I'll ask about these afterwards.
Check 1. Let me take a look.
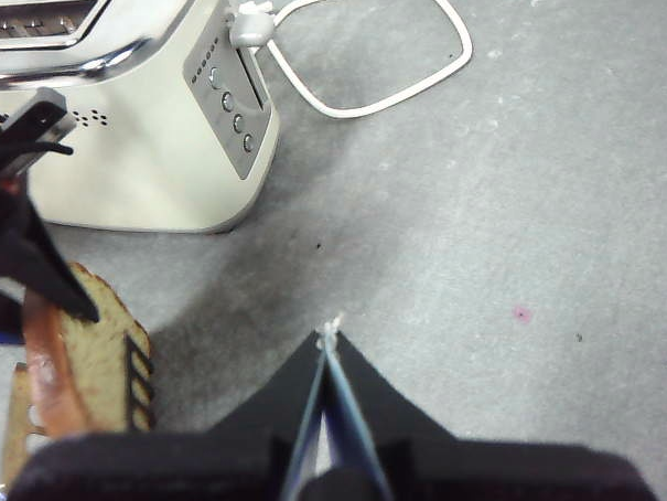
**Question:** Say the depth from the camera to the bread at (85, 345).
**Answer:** 278 mm

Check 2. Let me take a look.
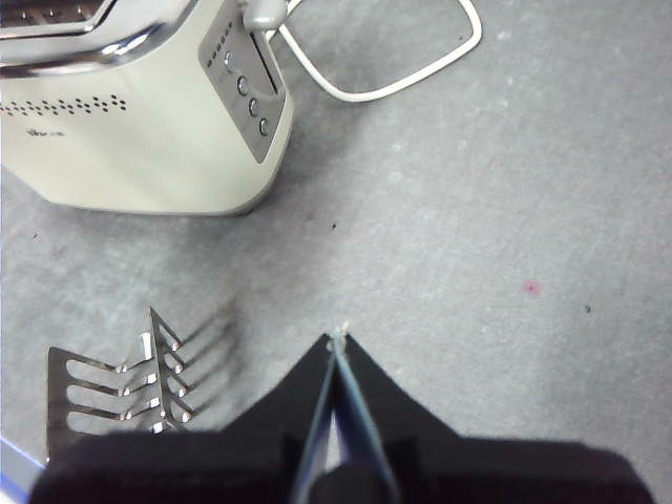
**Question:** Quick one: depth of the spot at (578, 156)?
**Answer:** 383 mm

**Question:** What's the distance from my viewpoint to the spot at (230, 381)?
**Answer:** 362 mm

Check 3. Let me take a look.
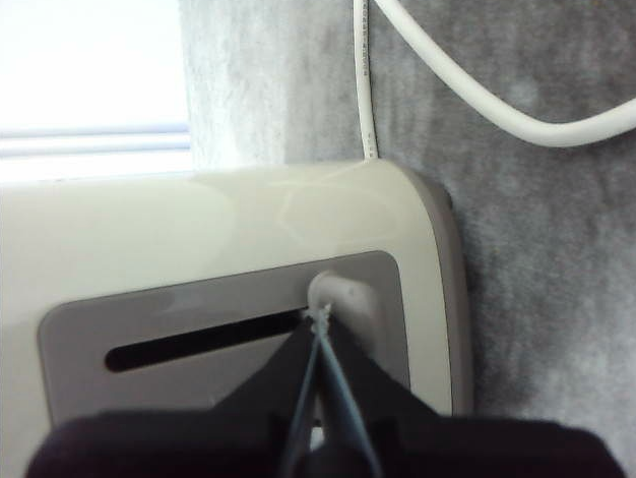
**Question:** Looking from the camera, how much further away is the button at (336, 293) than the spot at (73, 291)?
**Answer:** 22 mm

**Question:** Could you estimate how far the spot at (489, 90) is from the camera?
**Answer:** 175 mm

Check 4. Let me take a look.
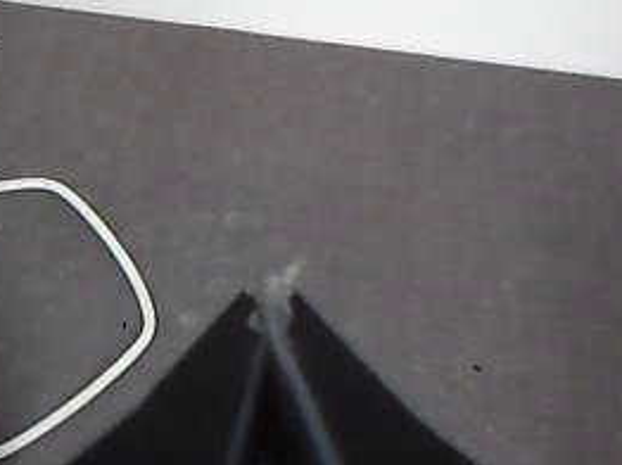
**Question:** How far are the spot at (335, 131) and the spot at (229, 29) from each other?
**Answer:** 137 mm

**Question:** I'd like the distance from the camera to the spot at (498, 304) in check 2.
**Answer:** 341 mm

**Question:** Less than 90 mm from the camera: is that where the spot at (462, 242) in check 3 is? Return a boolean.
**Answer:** false

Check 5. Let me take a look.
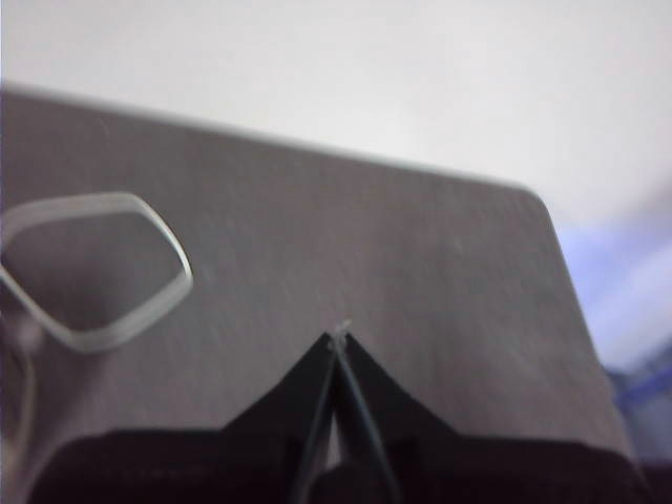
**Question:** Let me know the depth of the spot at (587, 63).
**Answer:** 671 mm

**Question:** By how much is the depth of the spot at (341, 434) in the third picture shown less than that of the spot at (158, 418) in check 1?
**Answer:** 272 mm

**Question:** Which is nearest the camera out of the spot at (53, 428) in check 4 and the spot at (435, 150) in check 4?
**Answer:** the spot at (53, 428) in check 4

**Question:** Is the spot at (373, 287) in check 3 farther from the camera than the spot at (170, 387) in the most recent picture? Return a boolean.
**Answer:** false

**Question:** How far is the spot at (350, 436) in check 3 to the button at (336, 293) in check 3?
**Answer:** 72 mm

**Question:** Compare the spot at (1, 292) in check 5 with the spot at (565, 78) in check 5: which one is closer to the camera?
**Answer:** the spot at (1, 292) in check 5

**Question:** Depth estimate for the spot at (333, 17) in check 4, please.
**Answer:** 849 mm

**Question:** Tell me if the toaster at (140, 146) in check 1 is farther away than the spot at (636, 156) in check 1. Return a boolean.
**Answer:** false

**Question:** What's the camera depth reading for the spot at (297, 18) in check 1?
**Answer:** 585 mm

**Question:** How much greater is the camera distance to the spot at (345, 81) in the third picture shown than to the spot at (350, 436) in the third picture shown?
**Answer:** 208 mm

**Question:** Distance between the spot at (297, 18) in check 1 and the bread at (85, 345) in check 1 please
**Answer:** 459 mm

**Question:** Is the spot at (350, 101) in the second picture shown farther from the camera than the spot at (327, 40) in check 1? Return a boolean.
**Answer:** false

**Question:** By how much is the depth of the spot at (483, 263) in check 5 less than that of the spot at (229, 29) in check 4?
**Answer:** 114 mm

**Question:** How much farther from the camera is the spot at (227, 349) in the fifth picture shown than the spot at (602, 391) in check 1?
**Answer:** 268 mm

